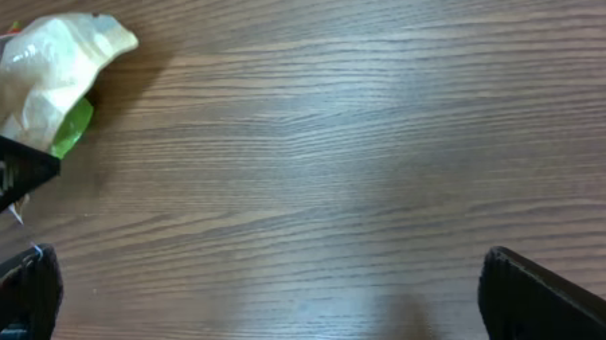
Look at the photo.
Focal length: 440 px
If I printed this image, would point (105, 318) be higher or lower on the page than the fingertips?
Lower.
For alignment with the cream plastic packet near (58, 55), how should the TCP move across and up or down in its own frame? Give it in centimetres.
18.6 centimetres to the left / 4.4 centimetres down.
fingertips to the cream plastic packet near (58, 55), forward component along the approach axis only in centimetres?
29.4 centimetres.
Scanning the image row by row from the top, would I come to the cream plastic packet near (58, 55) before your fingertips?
Yes.
